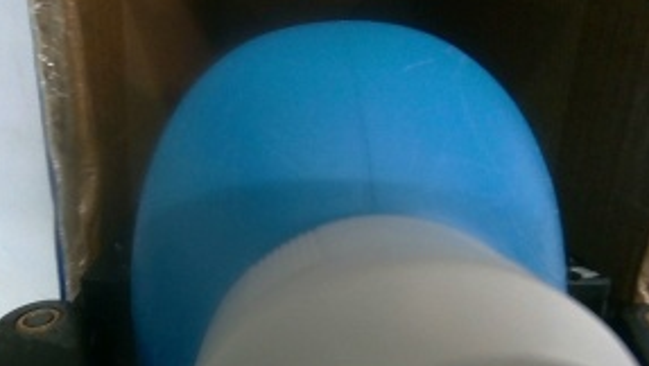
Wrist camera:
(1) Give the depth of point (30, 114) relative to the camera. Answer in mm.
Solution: Approx. 231 mm
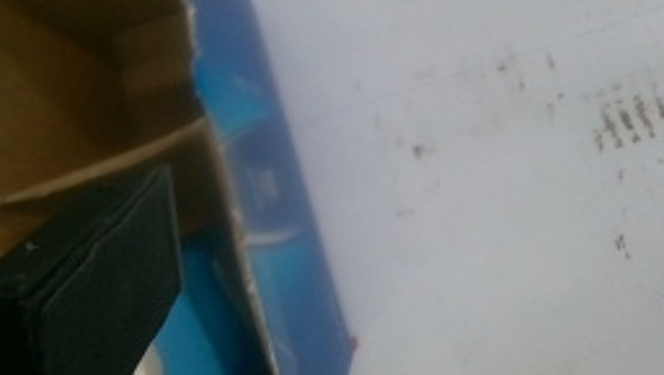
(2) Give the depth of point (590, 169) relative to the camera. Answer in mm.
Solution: Approx. 353 mm
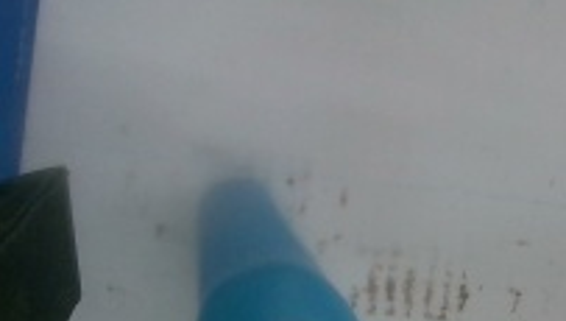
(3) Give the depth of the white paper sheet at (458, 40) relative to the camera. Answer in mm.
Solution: Approx. 340 mm
